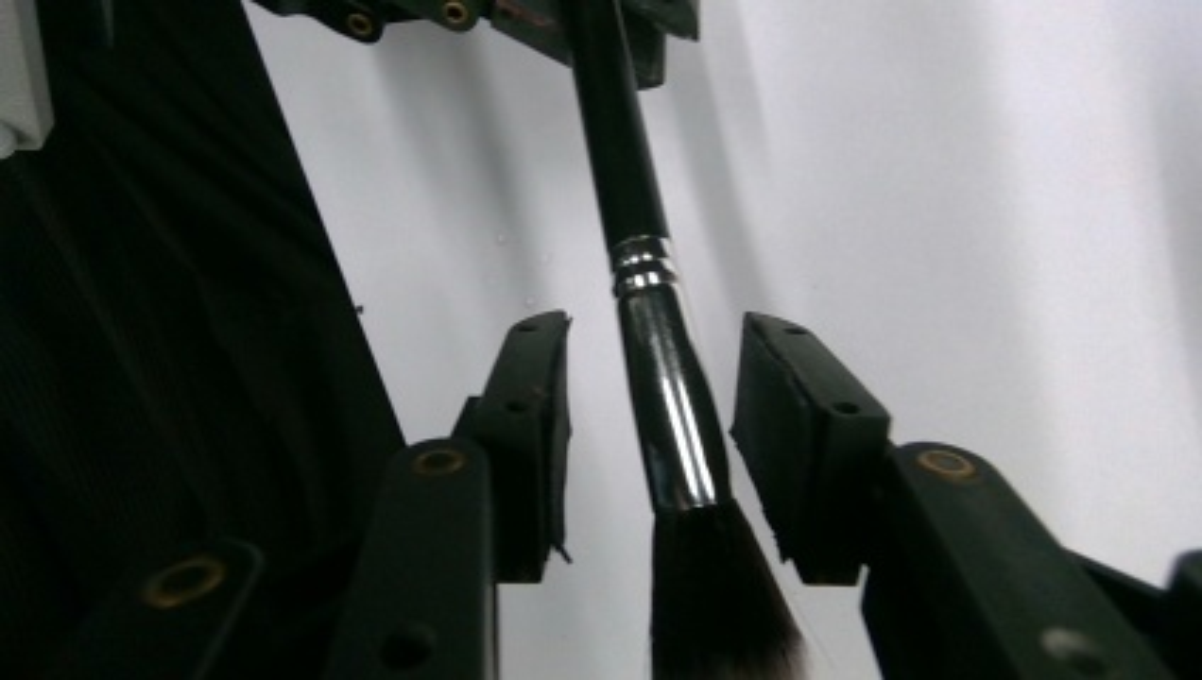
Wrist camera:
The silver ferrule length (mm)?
39
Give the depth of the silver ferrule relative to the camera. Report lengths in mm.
85
